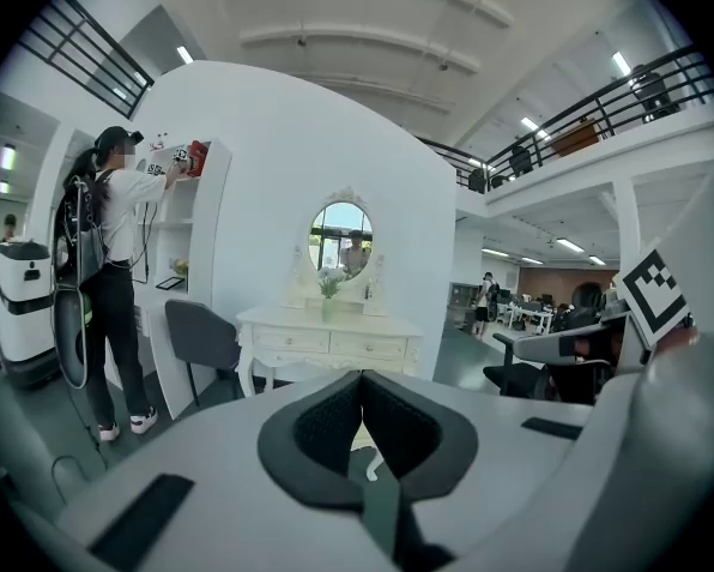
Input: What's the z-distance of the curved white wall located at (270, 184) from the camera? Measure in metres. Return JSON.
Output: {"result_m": 1.14}
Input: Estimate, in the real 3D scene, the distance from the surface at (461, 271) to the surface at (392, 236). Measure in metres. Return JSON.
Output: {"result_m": 3.66}
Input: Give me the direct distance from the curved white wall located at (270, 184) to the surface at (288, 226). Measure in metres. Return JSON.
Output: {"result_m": 0.36}
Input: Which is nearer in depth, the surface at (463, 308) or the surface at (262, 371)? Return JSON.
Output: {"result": "surface at (262, 371)"}
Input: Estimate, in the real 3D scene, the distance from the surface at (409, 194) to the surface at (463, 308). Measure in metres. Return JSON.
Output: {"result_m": 3.70}
